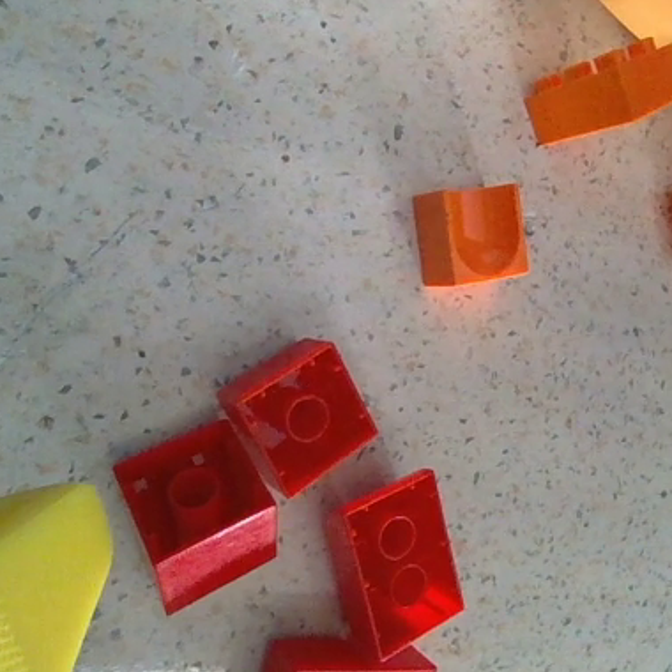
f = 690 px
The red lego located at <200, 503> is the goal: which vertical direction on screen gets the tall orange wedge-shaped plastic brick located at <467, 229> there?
Down

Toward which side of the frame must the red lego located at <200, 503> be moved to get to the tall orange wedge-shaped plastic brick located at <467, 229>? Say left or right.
Right

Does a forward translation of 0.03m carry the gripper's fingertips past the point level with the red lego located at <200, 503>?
Nope

